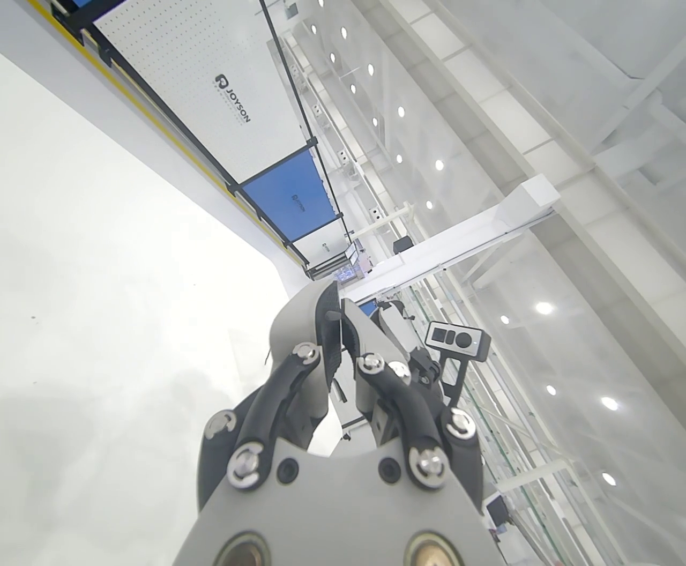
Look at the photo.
Where along the depth axis is point [476, 116], counting from the camera?
(A) 19.4 ft
(B) 10.6 ft
=> (B) 10.6 ft
Checking: how far is point [595, 300] from my camera right now?
(A) 25.2 ft
(B) 14.7 ft
(C) 8.6 ft
=> (C) 8.6 ft
Need the closer of point [494, 199] and point [95, 295] to the camera.
(A) point [494, 199]
(B) point [95, 295]
=> (B) point [95, 295]
When you look at this picture and think about how far things are from the camera, which would you say is nearer, point [432, 69] or point [175, 204]?
(A) point [432, 69]
(B) point [175, 204]
=> (B) point [175, 204]
Find the depth of point [617, 369].
(A) 8.6 ft
(B) 4.8 ft
=> (A) 8.6 ft
Find the distance between point [95, 295] and point [432, 69].
(A) 32.7 ft
(B) 22.9 ft
(C) 16.0 ft
=> (C) 16.0 ft
